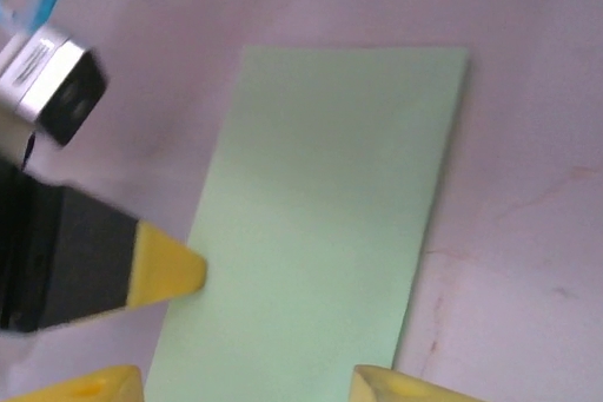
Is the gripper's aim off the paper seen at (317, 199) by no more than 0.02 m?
no
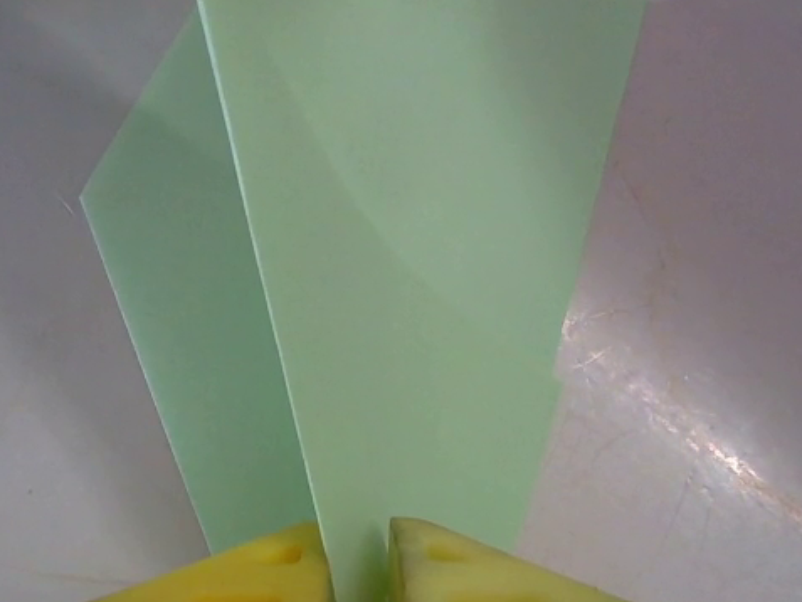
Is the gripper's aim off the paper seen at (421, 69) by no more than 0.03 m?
no
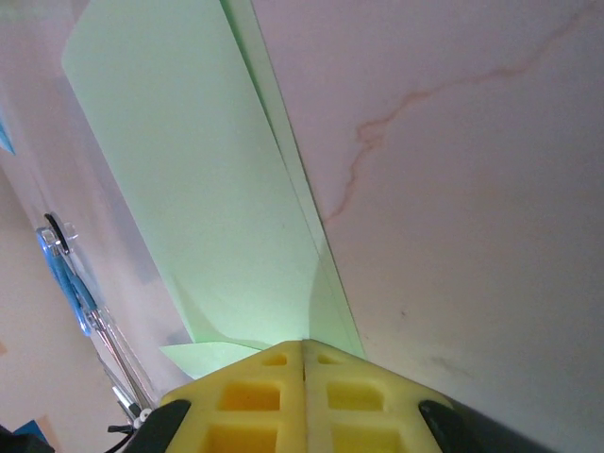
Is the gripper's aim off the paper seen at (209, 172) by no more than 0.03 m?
no
